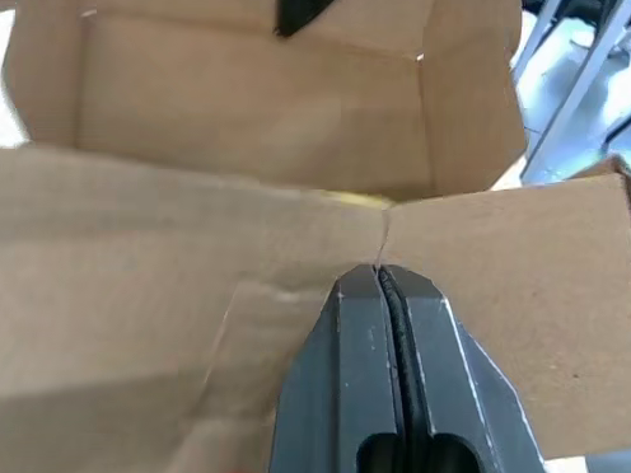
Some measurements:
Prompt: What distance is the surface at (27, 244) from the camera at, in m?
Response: 0.096

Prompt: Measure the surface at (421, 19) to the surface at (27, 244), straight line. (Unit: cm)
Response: 23.1

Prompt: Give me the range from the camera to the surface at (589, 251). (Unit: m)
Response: 0.108

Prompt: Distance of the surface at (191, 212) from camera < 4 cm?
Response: no

